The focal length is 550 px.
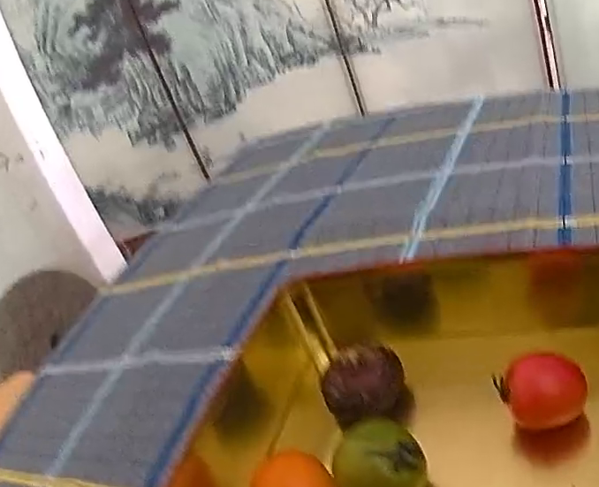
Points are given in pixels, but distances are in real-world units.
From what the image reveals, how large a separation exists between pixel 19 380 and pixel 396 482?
91.2cm

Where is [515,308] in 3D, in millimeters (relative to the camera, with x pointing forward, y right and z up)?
(240, 101, -29)

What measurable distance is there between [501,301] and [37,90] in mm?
1717

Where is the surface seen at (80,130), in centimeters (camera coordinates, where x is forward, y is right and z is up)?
(159.2, -69.2, 38.2)

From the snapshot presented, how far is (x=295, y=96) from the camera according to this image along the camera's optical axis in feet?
4.24

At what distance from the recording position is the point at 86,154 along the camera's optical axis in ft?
5.39

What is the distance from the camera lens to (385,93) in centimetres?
116.5

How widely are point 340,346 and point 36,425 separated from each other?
26.2 centimetres

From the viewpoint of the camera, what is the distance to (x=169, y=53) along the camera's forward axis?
1350mm

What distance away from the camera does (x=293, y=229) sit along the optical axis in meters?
0.46

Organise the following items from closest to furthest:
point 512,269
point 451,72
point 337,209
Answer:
point 512,269 → point 337,209 → point 451,72

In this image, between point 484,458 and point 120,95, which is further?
point 120,95

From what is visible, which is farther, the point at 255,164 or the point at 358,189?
the point at 255,164

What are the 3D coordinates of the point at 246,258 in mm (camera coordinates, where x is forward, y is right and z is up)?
(450, -43, -11)

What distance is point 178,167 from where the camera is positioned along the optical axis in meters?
1.54

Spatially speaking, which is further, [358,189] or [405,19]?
[405,19]

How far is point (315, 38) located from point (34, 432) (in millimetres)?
1047

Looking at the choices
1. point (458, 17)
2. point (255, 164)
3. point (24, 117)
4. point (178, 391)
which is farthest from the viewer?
point (24, 117)

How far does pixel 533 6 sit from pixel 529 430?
0.83 m

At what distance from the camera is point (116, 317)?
18.45 inches

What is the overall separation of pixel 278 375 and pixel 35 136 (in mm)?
1710

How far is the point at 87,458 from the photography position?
0.31 meters

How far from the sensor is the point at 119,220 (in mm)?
1757
